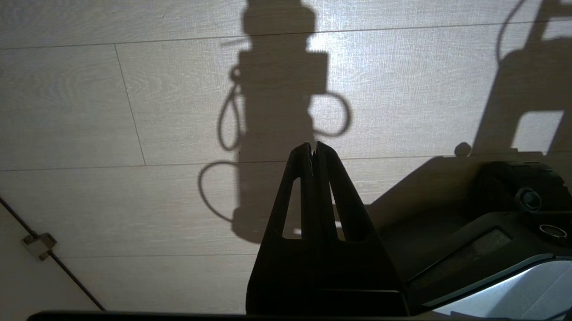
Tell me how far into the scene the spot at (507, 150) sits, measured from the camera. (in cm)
47.6 cm from the camera.

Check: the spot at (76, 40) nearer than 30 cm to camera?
nope

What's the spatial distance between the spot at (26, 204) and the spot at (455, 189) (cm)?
I get 77.9 cm.

